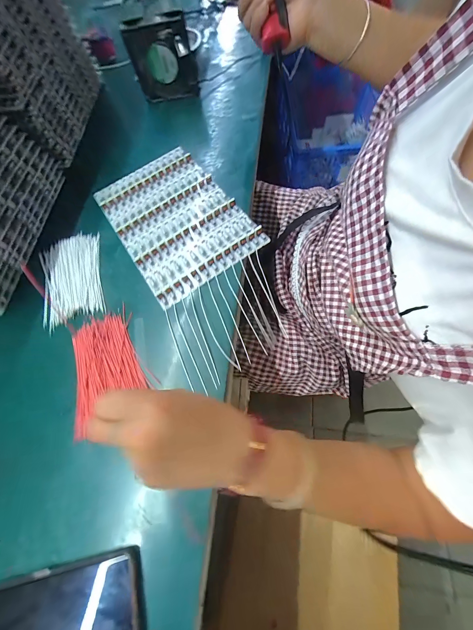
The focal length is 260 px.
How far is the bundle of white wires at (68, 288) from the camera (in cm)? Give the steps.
Endpoints: (65, 238), (65, 325)
True span ≈ 14.3 cm
Span in the image = 325 - 238 = 87 px
Distance from the camera = focal length · true span / span in the image = 260 · 14.3 / 87 = 42.7 cm
